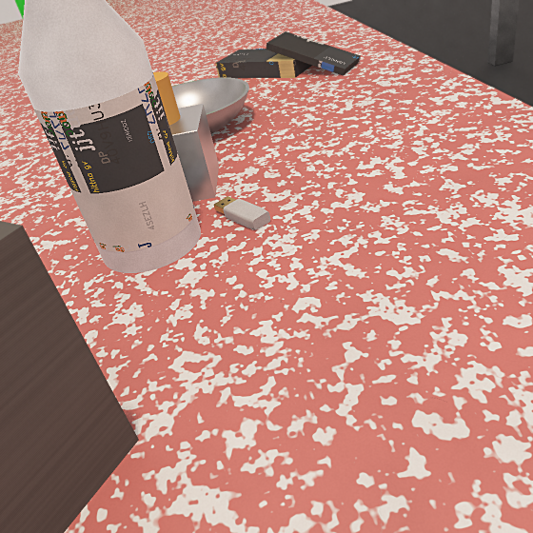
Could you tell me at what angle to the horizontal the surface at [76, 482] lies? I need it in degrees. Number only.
90
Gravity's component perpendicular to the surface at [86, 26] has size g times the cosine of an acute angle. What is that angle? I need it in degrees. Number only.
60
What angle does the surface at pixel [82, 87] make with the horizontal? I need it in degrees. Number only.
90
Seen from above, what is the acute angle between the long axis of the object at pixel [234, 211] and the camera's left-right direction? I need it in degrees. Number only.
48
